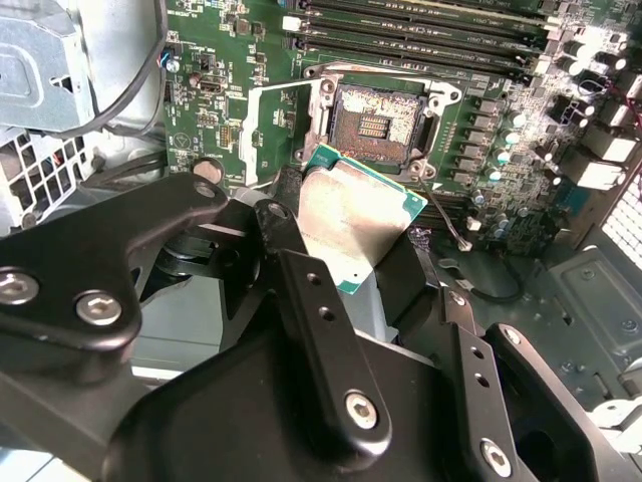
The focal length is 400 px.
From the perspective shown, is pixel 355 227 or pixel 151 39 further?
pixel 151 39

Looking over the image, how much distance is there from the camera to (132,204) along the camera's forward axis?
0.296ft

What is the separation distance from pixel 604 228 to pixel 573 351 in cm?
9.0

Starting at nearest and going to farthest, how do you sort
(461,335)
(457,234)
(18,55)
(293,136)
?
(461,335) → (18,55) → (293,136) → (457,234)

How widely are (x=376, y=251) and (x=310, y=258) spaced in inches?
2.31

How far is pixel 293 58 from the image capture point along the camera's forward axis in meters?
0.247

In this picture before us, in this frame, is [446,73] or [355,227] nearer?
[355,227]

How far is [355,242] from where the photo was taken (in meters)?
0.148

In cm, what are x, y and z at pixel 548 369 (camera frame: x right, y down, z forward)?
(6.0, 3.4, 10.3)

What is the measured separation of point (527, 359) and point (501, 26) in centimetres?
21.0

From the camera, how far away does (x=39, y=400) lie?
0.183 feet

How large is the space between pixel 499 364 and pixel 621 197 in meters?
0.221

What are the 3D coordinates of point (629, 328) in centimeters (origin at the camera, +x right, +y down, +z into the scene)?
(17.3, 5.0, 21.9)

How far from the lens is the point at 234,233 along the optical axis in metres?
0.110

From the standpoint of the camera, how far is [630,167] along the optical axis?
0.250m

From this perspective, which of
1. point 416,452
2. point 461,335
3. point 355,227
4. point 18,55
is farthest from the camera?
point 18,55

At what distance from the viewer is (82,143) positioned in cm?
28.7

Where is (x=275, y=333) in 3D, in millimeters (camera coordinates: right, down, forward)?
(-9, 19, 81)

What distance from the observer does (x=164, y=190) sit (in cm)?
9.9

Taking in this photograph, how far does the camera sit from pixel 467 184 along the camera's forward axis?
294mm

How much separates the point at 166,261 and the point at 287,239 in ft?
0.108

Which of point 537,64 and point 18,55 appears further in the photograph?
point 537,64

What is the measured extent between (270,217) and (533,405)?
8.3 cm
